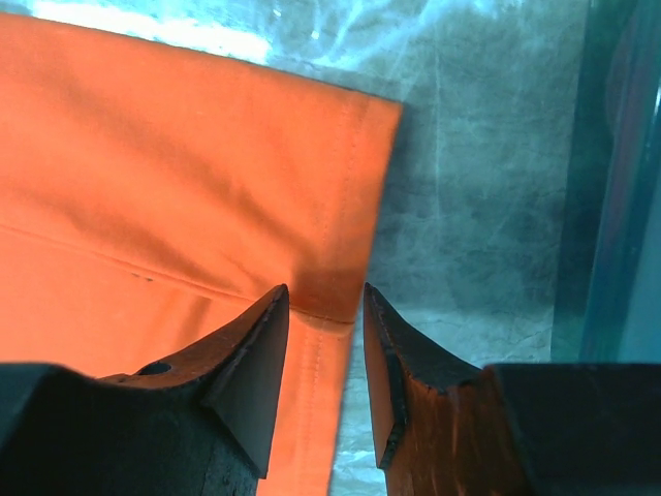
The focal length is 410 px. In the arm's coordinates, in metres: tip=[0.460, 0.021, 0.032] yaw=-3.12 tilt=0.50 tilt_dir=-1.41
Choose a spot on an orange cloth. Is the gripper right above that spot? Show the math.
Orange cloth: pixel (178, 181)
Where the gripper would land: (326, 286)
Gap right in the picture ≈ -0.055 m
Gap up in the picture ≈ 0.039 m
Picture right, in the arm's axes = (cos(yaw), sin(yaw)) = (cos(-3.12), sin(-3.12)) = (-1.000, -0.022)
Picture up, in the arm's axes = (-sin(yaw), cos(yaw)) = (0.022, -1.000)
Move = gap right · picture right + gap up · picture up = -0.055 · (-1.000, -0.022) + 0.039 · (0.022, -1.000) = (0.056, -0.038) m
Target = tip + move = (0.460, 0.021) + (0.056, -0.038) = (0.516, -0.017) m
Distance to move = √(0.056² + (-0.038)²) = 0.068 m
Lined up (within 0.02 m)? 0.068 ≥ 0.02, so no
